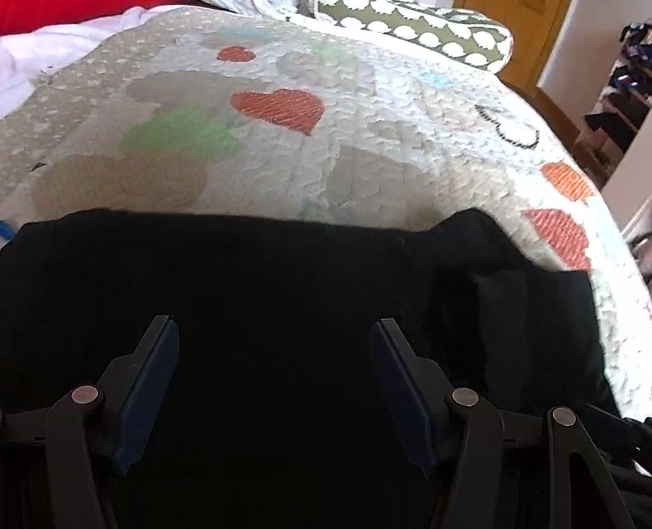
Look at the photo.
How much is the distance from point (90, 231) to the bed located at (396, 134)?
About 0.297 meters.
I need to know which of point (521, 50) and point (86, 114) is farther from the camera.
Point (521, 50).
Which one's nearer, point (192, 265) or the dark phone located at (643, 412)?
Not visible.
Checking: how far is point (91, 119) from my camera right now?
About 0.259 meters.
